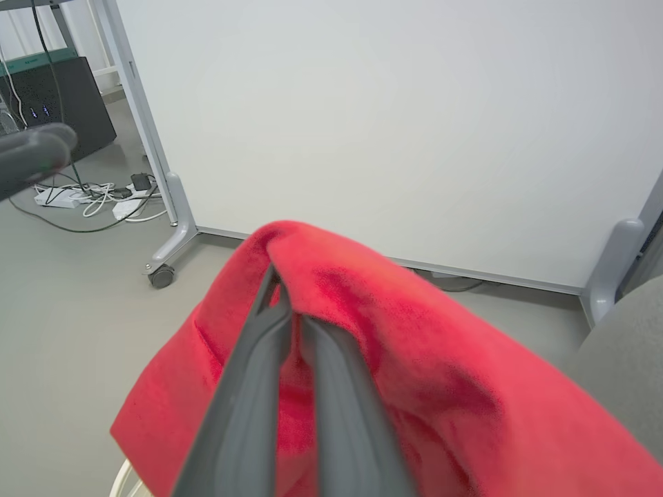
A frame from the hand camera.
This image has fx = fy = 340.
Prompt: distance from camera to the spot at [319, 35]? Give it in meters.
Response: Around 0.548 m.

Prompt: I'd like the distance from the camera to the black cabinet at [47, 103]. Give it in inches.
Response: The black cabinet at [47, 103] sits about 53.7 in away.

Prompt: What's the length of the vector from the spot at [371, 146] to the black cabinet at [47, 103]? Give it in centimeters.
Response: Roughly 161.1 cm.

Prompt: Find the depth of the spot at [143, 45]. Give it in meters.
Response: 0.646 m or so.

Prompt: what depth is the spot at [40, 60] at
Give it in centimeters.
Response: Maybe 127.5 cm.

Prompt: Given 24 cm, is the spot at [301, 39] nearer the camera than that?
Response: No.

